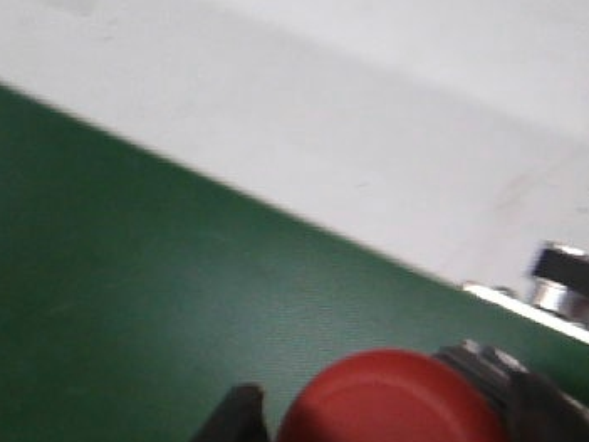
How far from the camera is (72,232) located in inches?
11.53

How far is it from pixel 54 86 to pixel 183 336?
0.179 m

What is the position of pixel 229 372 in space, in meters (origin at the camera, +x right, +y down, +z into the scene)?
(-0.020, 0.047, 0.261)

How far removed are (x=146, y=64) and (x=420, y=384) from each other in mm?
298

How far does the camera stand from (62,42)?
1.316 feet

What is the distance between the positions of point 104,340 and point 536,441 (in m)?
0.205

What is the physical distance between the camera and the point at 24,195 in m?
0.305

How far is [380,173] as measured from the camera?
33.4 cm

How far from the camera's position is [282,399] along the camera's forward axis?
254mm

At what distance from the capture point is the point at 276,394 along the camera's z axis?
0.836ft

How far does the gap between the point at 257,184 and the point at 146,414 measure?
0.118 meters

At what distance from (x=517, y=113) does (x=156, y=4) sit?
17.5 centimetres

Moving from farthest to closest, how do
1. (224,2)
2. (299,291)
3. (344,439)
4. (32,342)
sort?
(224,2) → (32,342) → (299,291) → (344,439)

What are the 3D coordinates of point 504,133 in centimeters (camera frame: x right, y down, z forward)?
(8.3, -3.5, 32.0)

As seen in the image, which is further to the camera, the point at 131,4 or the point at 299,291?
the point at 131,4

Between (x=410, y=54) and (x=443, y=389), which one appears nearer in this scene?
(x=443, y=389)

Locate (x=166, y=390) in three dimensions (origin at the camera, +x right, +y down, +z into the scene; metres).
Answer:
(-0.040, 0.053, 0.267)

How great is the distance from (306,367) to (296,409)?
0.132 meters

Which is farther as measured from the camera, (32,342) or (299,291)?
(32,342)

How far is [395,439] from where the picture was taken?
0.370 feet

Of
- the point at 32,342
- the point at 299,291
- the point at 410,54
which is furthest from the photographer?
the point at 410,54

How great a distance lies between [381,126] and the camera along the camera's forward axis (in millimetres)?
338

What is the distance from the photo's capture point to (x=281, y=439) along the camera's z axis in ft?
0.396
